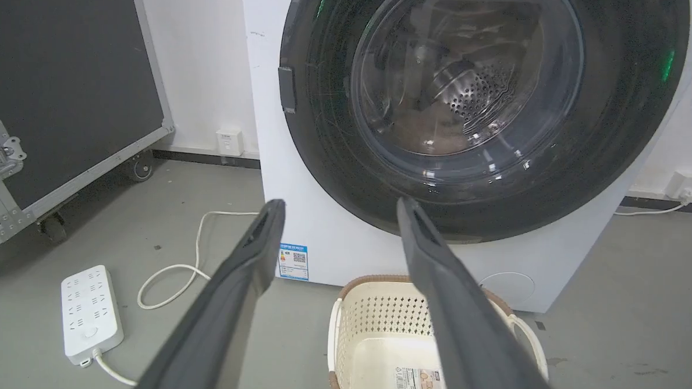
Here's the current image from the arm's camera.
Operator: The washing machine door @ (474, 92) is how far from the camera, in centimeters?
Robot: about 41.5 cm
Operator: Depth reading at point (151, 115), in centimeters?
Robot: about 100.7 cm
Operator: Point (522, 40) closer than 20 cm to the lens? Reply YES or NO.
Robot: NO
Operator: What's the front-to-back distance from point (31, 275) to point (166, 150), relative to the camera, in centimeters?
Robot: about 52.2 cm
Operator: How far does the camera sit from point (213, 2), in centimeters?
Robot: about 87.0 cm
